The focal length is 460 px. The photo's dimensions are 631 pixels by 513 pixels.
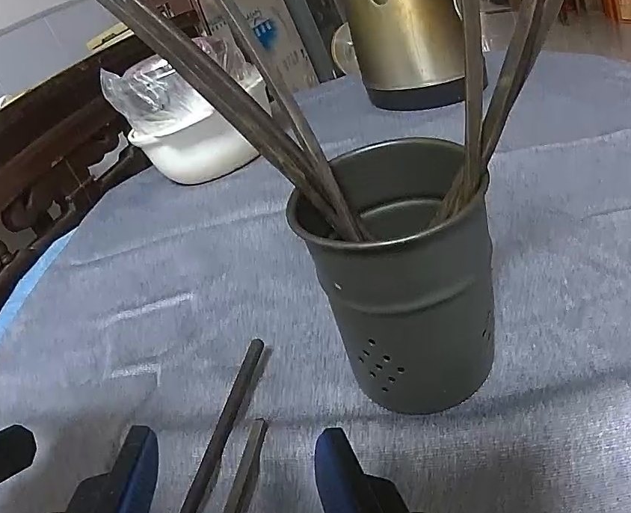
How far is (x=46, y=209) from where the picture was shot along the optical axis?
1.810 feet

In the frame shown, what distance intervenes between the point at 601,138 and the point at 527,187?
114 millimetres

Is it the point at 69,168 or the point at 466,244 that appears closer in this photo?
the point at 466,244

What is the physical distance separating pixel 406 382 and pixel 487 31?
3.591 m

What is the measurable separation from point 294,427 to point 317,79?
2.727 m

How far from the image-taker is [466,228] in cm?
15.1

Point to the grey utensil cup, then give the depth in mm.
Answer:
(396, 282), 156 mm

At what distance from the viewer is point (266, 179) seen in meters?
0.468

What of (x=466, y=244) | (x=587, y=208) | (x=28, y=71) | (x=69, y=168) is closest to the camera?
(x=466, y=244)

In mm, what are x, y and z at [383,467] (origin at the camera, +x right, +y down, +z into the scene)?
(32, 89, 184)

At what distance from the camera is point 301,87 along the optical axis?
240.5 centimetres

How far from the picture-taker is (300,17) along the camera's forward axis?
100.70 inches

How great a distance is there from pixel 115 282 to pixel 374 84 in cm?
36.3

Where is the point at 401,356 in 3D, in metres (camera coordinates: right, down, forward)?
(0.035, 0.039, 0.178)

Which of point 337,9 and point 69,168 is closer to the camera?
point 69,168

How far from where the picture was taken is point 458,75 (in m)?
0.469

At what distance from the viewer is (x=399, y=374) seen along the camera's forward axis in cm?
18.5

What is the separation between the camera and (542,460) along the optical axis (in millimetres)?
162

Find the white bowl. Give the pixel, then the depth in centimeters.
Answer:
(198, 147), 48.1 centimeters
